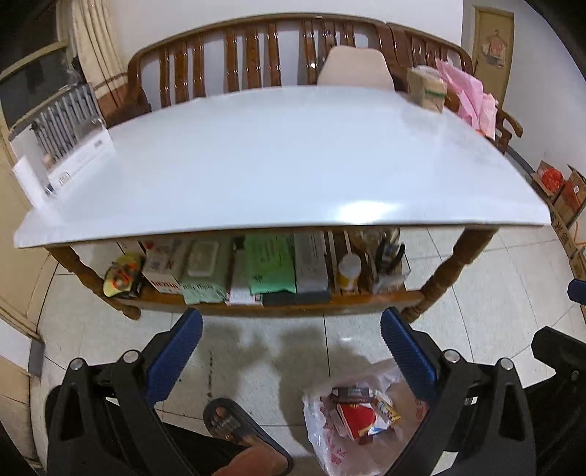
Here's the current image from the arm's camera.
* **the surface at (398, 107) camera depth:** 354 mm.
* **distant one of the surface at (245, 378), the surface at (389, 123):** The surface at (245, 378).
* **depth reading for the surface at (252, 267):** 480 mm.
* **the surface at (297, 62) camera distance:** 1024 mm.
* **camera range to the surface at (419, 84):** 341 mm.
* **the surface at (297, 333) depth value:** 615 mm.
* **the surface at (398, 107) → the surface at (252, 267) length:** 462 mm.
